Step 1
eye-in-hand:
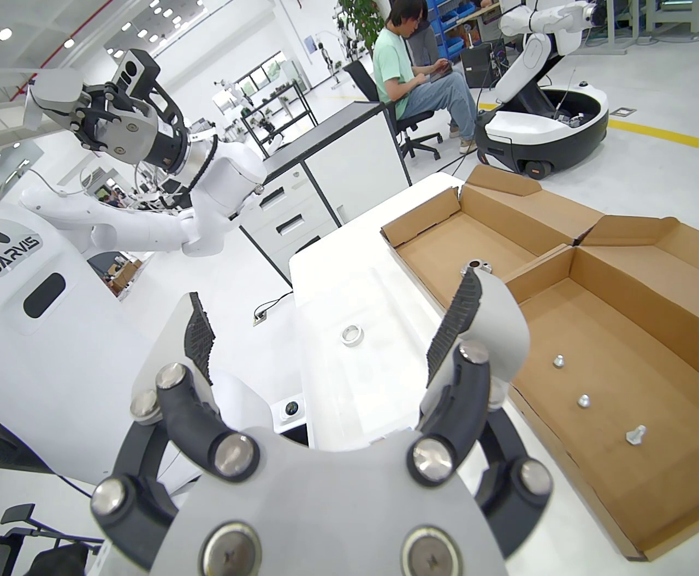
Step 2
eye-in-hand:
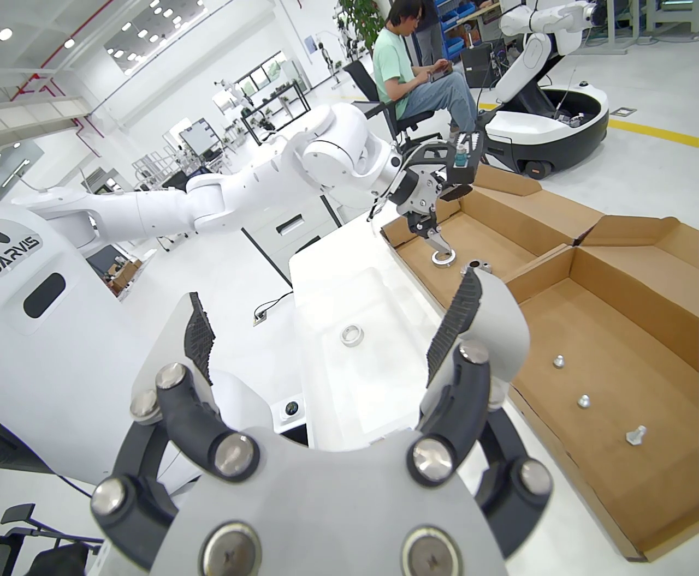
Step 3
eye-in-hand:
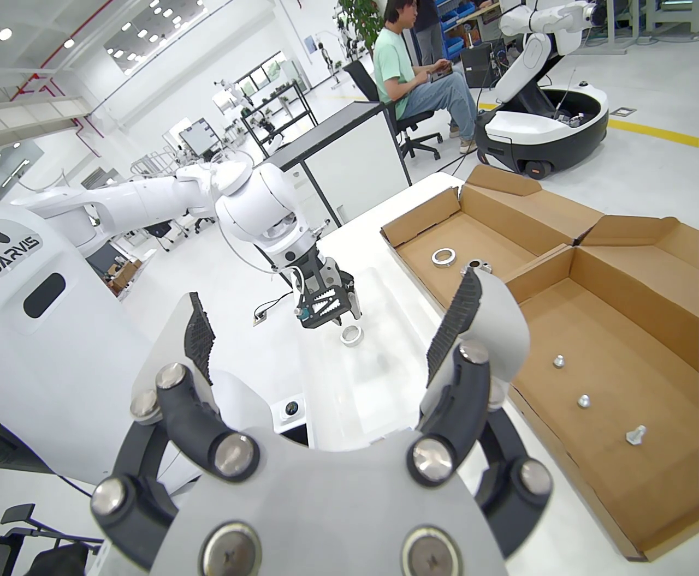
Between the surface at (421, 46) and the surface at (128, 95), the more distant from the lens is the surface at (128, 95).
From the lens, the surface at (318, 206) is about 110.6 centimeters away.
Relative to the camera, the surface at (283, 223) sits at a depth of 38.0 centimeters.
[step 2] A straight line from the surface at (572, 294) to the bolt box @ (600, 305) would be 4.1 centimeters long.
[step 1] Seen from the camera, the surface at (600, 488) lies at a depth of 24.5 centimeters.
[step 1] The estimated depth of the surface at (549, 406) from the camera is 32.3 centimeters.
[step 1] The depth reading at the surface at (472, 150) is 211.6 centimeters.
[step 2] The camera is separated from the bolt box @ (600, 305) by 36.9 centimeters.
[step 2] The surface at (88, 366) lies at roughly 32.9 centimeters from the camera.
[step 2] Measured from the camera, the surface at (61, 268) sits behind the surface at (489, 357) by 23.8 centimeters.
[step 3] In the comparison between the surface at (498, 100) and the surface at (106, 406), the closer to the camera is the surface at (106, 406).
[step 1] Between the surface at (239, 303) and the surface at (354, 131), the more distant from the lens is the surface at (239, 303).
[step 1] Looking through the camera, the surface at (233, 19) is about 439.2 centimeters away.
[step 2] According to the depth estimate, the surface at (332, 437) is 43.3 centimeters from the camera.
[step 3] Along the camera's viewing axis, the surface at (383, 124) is 97.5 centimeters out.
